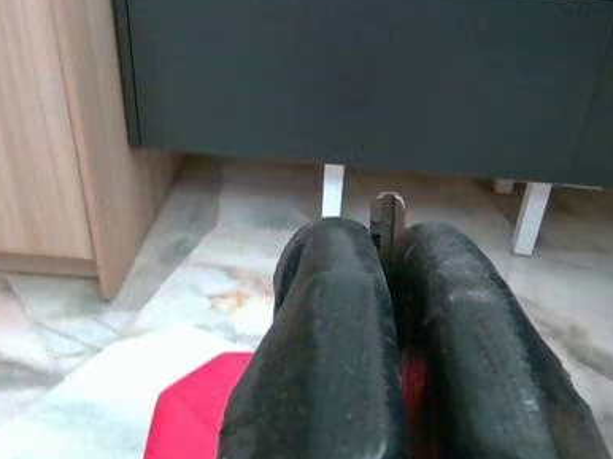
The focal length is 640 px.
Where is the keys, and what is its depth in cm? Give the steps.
Location: (385, 216)
Edges: (388, 192), (388, 266)
Span in the image = 266 - 192 = 74 px
Actual span ≈ 1.1 cm
Distance from the camera = focal length · actual span / span in the image = 640 · 1.1 / 74 = 9.5 cm
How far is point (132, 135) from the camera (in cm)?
109.4
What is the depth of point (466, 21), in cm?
95.9
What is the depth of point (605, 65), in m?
0.986
